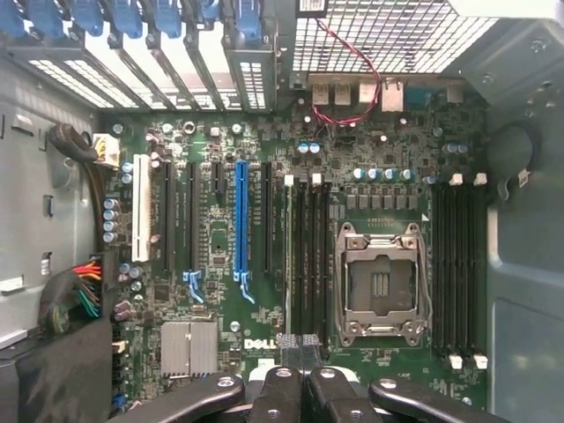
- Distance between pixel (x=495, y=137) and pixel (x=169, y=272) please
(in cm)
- 29 cm
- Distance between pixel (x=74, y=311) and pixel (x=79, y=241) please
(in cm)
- 5 cm
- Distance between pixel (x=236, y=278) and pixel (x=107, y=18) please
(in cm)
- 19 cm
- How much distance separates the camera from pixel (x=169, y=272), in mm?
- 292 mm
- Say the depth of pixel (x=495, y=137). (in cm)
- 28 cm
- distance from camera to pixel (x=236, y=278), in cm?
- 28 cm
